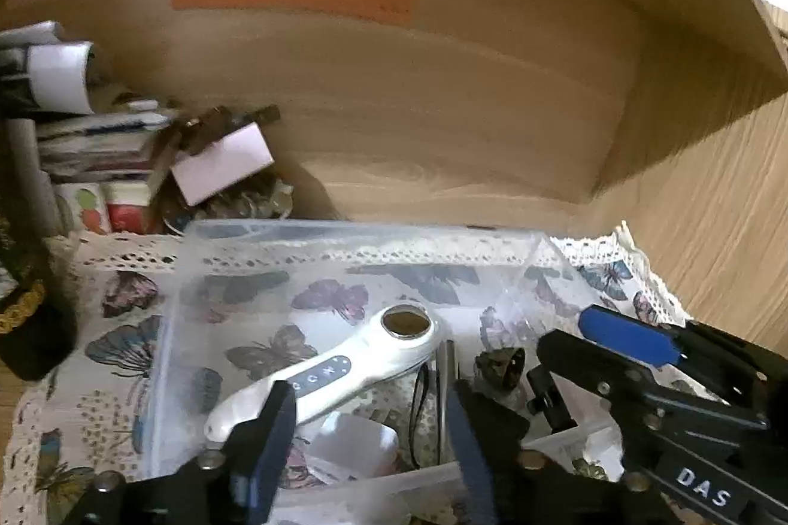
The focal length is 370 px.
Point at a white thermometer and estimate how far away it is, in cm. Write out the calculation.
Position in the image: (400, 334)
Opposite edges: (311, 358), (337, 404)
Apparent size = √((337 - 311)² + (404 - 358)²) = 53 px
Actual size ≈ 3.0 cm
Distance from the camera = focal length · actual size / apparent size = 370 · 3.0 / 53 = 20.9 cm
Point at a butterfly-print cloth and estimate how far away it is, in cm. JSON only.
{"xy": [77, 424], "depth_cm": 15.4}
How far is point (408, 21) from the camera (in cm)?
25.8
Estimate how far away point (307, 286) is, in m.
0.282
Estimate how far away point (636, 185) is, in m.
0.368
